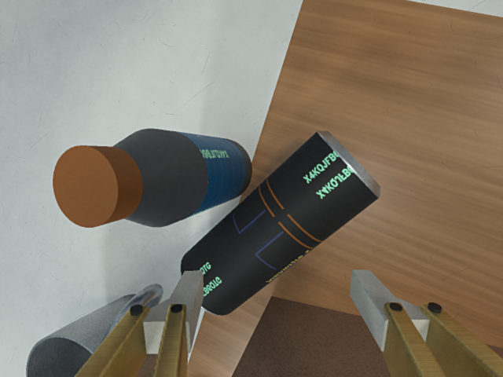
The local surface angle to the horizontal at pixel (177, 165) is 66°.
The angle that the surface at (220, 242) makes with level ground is 34°.
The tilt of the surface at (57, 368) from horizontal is 86°.
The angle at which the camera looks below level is 71°.
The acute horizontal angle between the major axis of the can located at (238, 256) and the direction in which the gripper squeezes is 43°.
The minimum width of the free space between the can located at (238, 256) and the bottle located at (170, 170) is 7mm.
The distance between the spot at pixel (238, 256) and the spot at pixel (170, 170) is 72mm.
